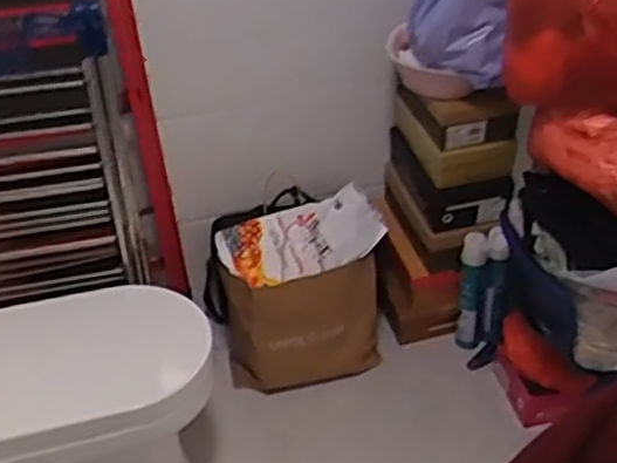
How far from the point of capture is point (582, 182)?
4.562ft

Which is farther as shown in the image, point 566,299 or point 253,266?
point 253,266

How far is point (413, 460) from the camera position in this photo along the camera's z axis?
1.823 meters

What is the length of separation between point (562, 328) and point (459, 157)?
42.3 cm

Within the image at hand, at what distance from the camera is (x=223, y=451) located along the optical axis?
5.650 feet

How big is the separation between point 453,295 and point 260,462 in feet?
1.871

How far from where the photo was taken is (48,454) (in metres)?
1.376

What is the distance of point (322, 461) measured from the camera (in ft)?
5.876

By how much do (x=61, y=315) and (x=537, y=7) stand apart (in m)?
1.006

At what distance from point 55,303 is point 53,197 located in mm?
193

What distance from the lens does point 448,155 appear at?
169.3 centimetres

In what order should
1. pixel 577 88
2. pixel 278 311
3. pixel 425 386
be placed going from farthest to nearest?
pixel 425 386, pixel 278 311, pixel 577 88

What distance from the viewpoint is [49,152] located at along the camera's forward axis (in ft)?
4.848

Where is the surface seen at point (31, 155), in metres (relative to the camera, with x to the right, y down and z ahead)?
(-0.490, -0.135, 1.479)

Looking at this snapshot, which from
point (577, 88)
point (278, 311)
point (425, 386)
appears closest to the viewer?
point (577, 88)

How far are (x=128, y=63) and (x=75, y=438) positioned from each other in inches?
27.73

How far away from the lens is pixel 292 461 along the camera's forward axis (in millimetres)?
1775

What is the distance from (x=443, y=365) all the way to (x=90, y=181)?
90.4cm

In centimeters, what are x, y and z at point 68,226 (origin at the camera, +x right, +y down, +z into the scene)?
(-44.9, -0.9, 156.7)

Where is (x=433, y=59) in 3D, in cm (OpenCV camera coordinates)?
(25.2, -34.7, 161.5)

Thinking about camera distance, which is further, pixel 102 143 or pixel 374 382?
pixel 374 382

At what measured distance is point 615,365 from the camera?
1.532 metres
